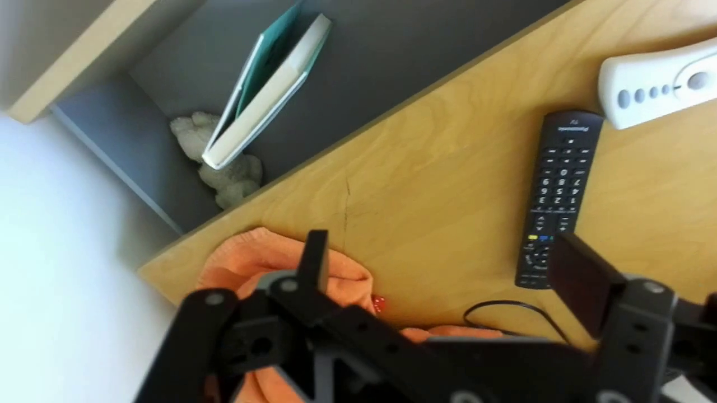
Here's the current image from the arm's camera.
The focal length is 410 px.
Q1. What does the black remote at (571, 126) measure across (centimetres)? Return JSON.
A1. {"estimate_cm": 4.9}

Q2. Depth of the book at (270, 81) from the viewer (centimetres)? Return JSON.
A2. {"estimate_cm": 40.5}

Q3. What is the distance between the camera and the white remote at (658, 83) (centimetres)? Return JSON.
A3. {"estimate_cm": 33.1}

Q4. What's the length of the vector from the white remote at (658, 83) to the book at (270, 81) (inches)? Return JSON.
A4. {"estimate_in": 13.3}

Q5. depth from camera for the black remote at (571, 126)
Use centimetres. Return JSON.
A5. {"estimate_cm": 36.5}

